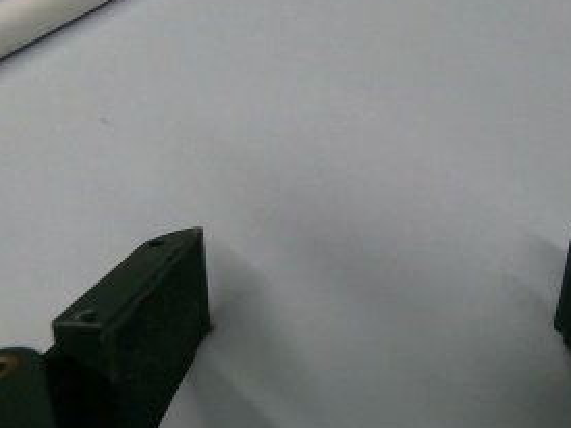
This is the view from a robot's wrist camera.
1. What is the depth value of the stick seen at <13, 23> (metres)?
Approximately 0.150 metres.
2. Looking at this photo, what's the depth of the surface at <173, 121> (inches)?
It's roughly 5.3 inches from the lens.
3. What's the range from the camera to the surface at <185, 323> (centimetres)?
It's about 8.2 centimetres away.
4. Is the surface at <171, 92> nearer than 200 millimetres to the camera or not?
yes
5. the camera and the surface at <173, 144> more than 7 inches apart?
no
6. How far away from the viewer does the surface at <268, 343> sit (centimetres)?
About 10.2 centimetres from the camera.
